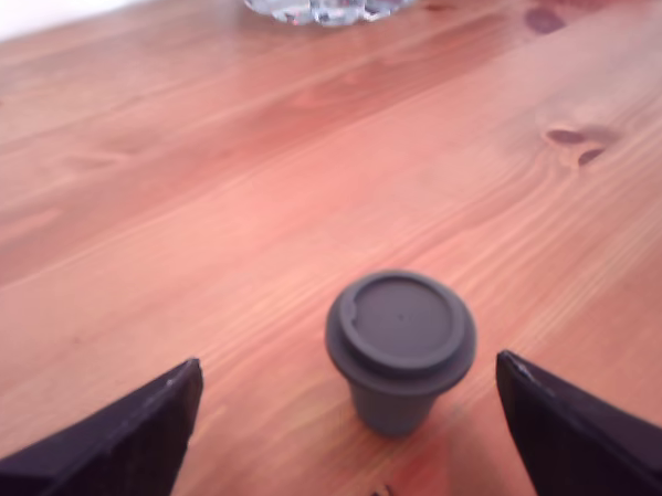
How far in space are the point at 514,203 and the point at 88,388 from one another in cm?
17.1

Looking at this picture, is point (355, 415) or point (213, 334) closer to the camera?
point (355, 415)

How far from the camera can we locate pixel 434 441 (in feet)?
0.45

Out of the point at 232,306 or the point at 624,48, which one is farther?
the point at 624,48

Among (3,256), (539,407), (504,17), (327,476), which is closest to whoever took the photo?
(539,407)

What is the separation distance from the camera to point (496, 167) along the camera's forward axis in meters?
0.23

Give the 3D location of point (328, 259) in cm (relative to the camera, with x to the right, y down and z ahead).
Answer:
(-0.1, 0.4, 18.8)

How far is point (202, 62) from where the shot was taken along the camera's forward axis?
0.31m

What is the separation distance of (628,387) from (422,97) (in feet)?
0.58

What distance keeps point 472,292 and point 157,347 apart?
0.356ft

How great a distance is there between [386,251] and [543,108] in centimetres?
13.2

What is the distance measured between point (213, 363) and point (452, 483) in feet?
0.26

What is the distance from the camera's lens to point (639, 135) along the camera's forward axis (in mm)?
240

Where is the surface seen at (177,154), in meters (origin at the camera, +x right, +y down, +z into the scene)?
(-0.074, -0.045, 0.240)

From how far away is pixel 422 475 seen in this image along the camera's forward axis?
0.13 metres

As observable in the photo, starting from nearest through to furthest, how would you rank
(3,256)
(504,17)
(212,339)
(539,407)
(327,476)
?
(539,407), (327,476), (212,339), (3,256), (504,17)

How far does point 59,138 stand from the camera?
251mm

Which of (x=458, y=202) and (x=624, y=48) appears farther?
(x=624, y=48)

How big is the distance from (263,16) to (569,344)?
11.83 inches

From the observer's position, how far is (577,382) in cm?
15.0

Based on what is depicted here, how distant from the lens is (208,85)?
286mm

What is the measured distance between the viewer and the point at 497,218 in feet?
0.66

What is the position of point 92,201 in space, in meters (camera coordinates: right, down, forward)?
(-0.103, -0.020, 0.216)
